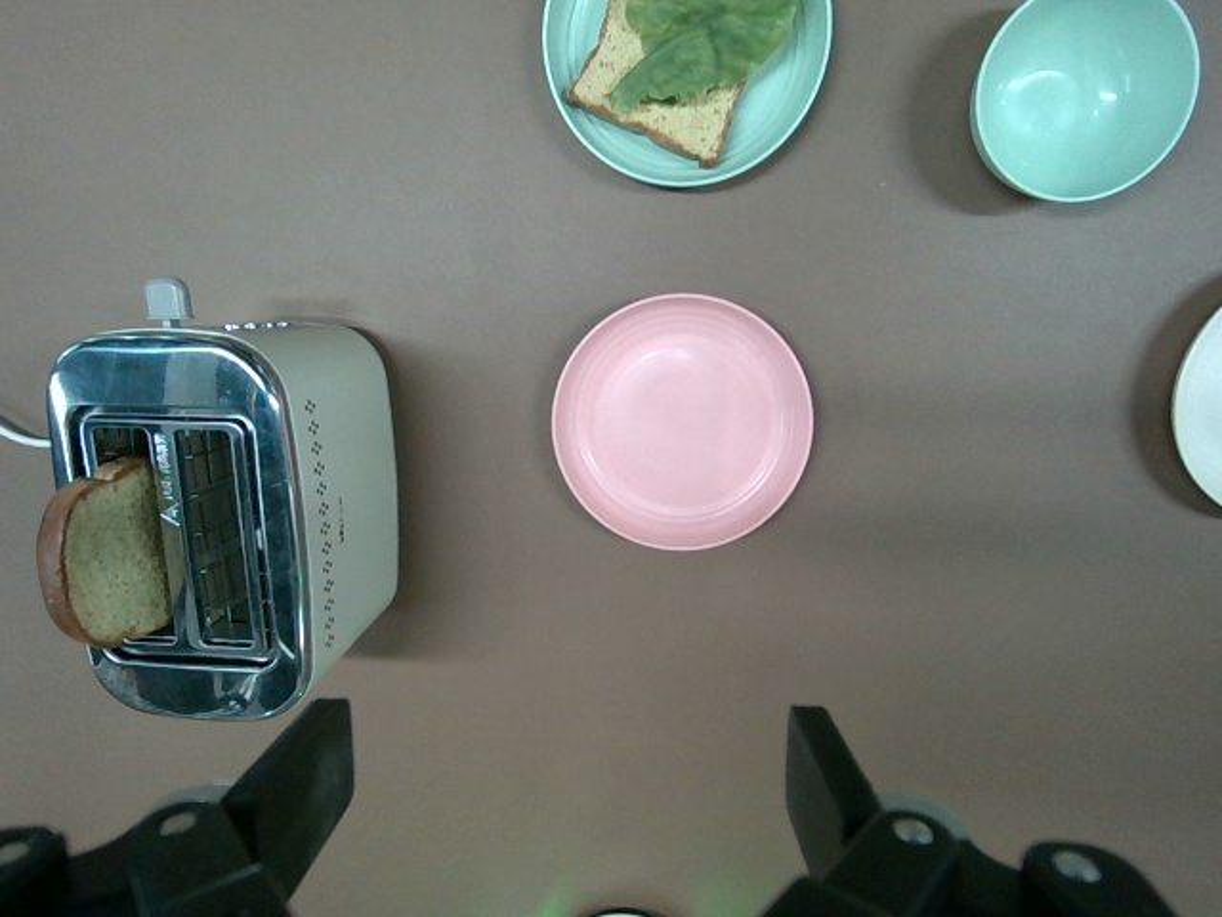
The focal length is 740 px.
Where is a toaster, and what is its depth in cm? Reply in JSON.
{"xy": [256, 421], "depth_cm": 42.5}
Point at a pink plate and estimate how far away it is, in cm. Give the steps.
Pixel: (680, 411)
Endpoints: (552, 422), (812, 422)
Size in the image = 812 − 552 = 260 px
True size ≈ 20.0 cm
Distance = focal length × true size / size in the image = 740 × 20.0 / 260 = 56.9 cm
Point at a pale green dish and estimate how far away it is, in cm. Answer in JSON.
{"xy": [1089, 85], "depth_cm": 49.9}
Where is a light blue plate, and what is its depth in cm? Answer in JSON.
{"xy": [778, 96], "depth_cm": 51.7}
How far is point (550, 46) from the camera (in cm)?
51.5
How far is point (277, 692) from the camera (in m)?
0.469
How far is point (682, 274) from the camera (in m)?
0.562
